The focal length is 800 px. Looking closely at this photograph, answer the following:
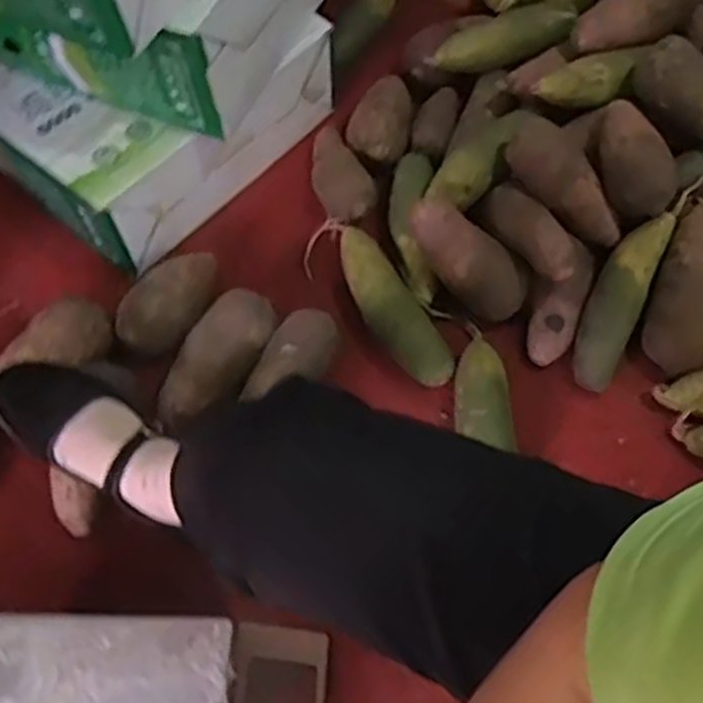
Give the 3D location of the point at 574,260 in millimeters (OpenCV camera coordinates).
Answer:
(241, -98, 842)

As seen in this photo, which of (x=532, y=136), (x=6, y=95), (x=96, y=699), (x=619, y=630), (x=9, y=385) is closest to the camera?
(x=619, y=630)

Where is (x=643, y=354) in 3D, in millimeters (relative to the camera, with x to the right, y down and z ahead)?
(332, 3, 881)

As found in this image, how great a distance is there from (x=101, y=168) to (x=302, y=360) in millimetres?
286

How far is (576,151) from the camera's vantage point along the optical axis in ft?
2.779

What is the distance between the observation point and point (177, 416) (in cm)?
81.7

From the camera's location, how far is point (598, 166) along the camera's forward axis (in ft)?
2.797

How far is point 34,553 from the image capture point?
803 mm

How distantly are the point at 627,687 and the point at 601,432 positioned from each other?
632 millimetres

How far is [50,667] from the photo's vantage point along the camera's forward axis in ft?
2.215

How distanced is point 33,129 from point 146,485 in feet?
1.412

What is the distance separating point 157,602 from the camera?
0.745 metres

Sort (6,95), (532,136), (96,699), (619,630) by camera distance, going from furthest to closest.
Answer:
(6,95)
(532,136)
(96,699)
(619,630)

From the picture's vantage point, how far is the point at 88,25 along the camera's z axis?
71.5 cm

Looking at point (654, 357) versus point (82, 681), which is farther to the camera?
point (654, 357)

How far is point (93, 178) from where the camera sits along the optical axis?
85.6 centimetres

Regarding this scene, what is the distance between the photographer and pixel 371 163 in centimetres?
96.8

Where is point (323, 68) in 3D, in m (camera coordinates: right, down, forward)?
(-0.033, -0.353, 1.013)

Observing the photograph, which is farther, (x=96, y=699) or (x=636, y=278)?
(x=636, y=278)

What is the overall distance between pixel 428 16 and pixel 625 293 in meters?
0.586

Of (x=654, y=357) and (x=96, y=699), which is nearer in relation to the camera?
(x=96, y=699)

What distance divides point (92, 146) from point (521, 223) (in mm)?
462
